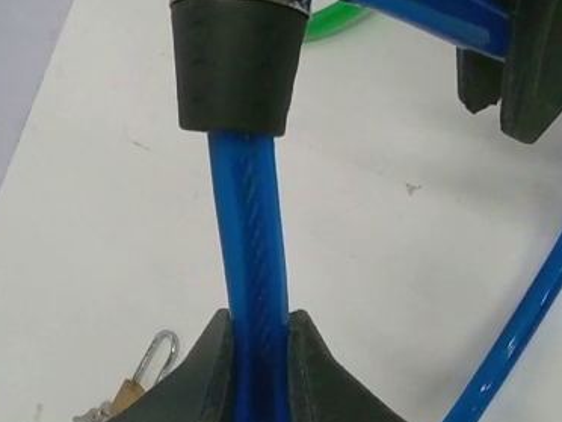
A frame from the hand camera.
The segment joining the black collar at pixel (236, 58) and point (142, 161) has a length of 15 in.
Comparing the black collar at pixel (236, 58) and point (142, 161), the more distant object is point (142, 161).
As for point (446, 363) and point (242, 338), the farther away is point (446, 363).
